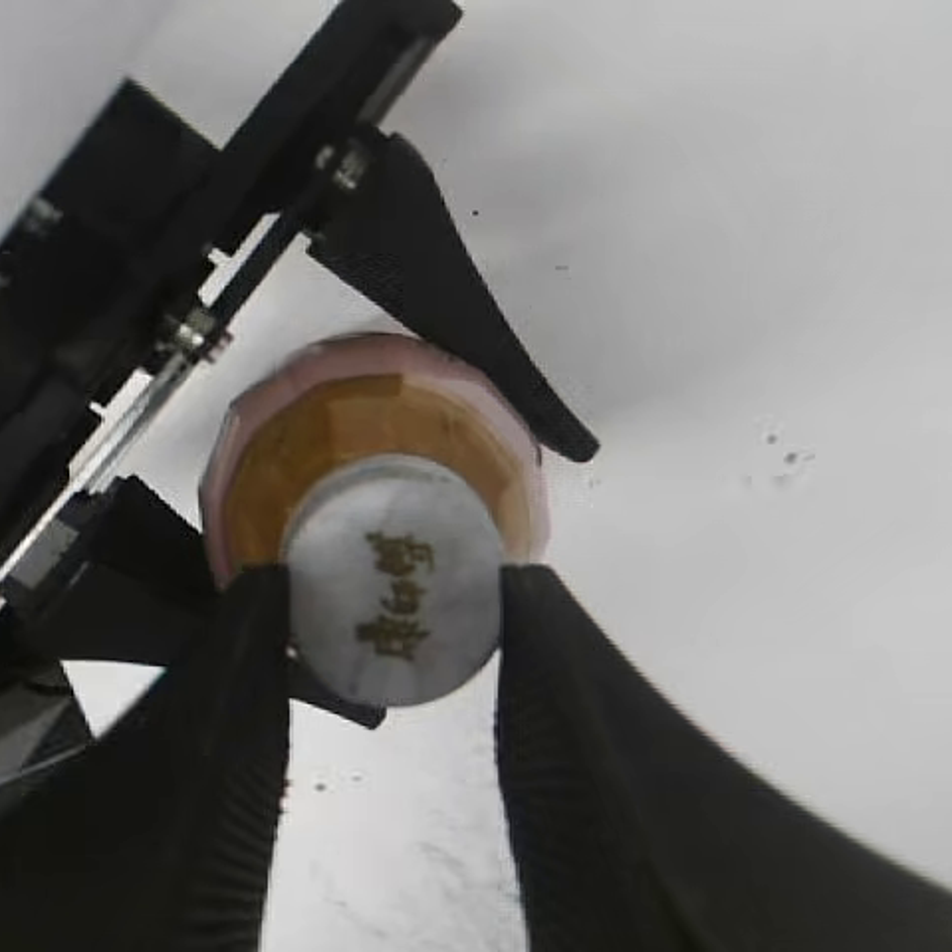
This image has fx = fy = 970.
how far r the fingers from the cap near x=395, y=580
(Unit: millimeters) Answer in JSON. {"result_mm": 9}
